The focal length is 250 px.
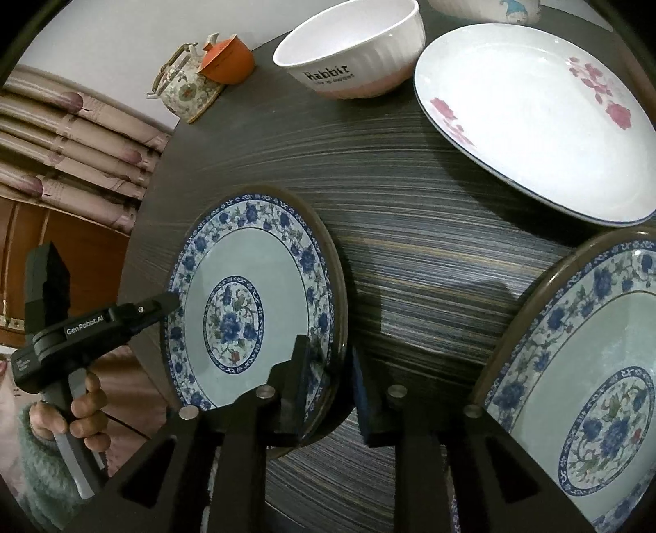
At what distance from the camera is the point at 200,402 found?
0.170m

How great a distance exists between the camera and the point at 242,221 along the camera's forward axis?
176 mm

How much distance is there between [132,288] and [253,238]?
320 mm

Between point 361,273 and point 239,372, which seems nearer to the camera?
point 361,273

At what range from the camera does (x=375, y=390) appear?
7.9cm

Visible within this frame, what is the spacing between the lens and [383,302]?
0.414ft

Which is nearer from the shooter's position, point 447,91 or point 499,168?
point 499,168

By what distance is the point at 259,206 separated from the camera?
16.4cm

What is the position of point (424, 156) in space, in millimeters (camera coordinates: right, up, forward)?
(56, 71, 128)

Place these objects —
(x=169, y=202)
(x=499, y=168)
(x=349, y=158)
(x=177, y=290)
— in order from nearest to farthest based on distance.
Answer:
(x=499, y=168) → (x=349, y=158) → (x=177, y=290) → (x=169, y=202)

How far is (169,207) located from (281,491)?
356mm

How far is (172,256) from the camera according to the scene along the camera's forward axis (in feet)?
0.841

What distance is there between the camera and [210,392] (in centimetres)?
17.0

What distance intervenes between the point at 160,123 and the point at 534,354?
1.057 meters

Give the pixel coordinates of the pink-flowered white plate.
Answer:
[529,115]

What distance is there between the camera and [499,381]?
7.5 centimetres

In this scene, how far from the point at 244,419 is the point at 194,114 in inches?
18.62

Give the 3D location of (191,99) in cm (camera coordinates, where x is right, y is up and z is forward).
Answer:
(-23.0, 30.1, 29.9)
